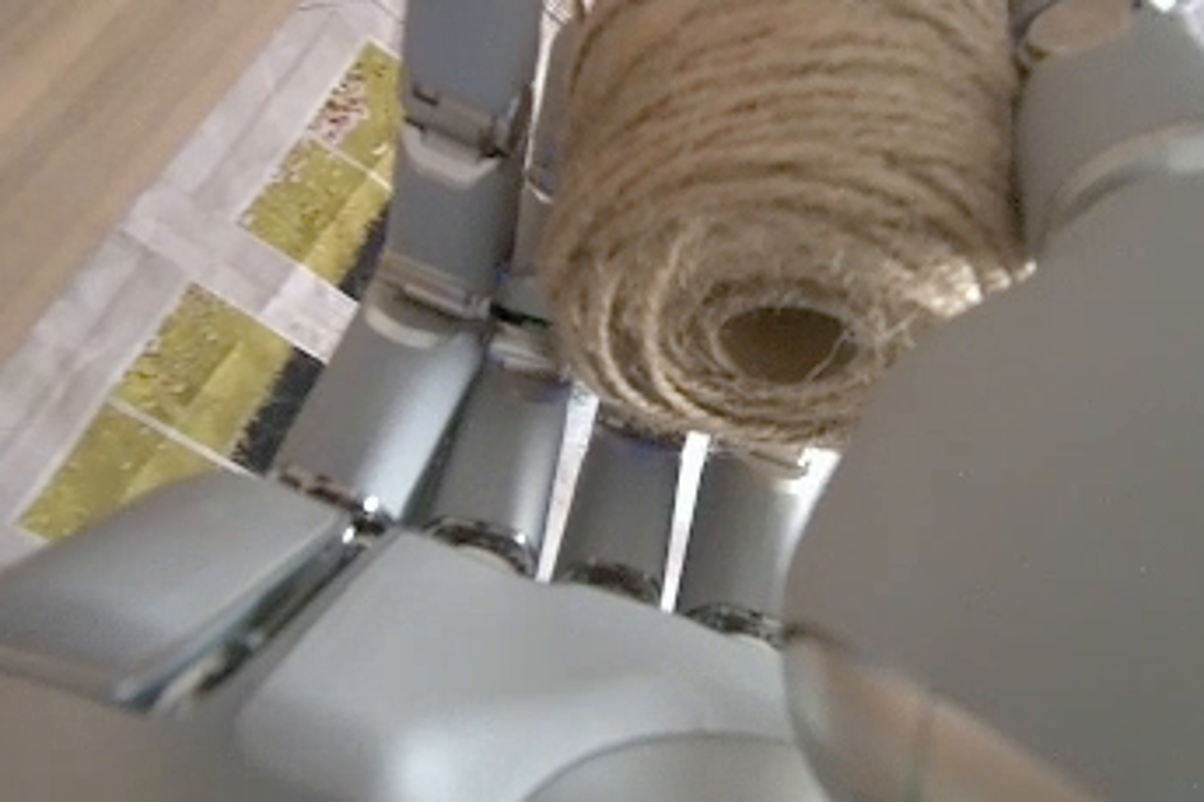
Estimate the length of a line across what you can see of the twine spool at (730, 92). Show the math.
Physical span ≈ 5.1 cm
Opposite edges: (572, 92), (1013, 92)
Apparent span = 1013 − 572 = 441 px
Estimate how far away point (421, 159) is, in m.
0.099
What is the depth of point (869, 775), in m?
0.050
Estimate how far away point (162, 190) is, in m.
0.470
